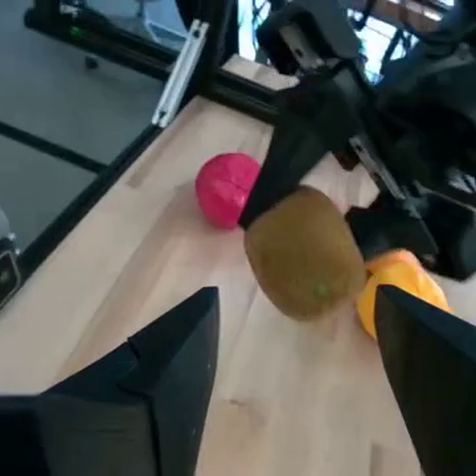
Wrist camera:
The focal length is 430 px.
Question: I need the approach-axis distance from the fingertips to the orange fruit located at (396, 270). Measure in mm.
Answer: 268

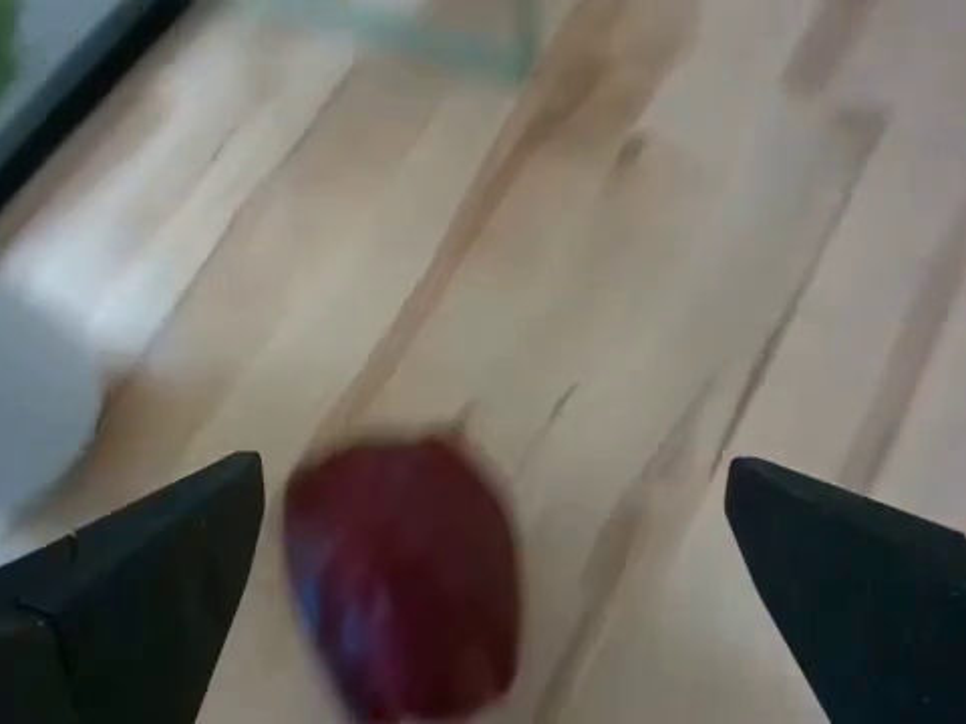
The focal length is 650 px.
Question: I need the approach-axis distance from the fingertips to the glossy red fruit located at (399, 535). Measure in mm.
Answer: 49

